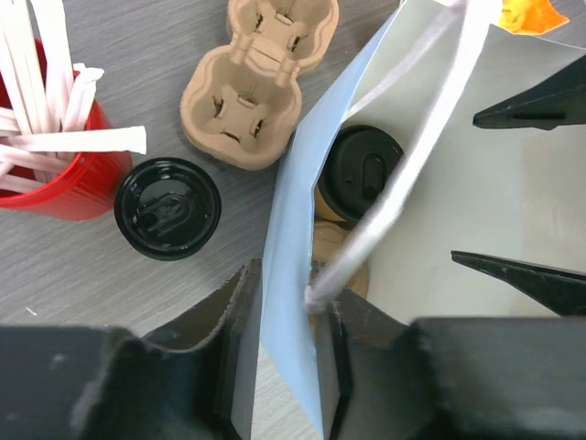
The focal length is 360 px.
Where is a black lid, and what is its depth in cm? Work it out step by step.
Location: (168, 206)
Opposite edges: (124, 182), (212, 235)
Apparent size = √((212 − 124)² + (235 − 182)²) = 103 px
Actual size ≈ 8.6 cm
Distance from the camera = focal length × actual size / apparent size = 360 × 8.6 / 103 = 30.1 cm
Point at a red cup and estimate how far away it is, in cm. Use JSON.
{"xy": [82, 192], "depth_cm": 26.0}
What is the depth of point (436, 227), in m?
0.300
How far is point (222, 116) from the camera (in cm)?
37.2
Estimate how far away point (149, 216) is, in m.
0.317
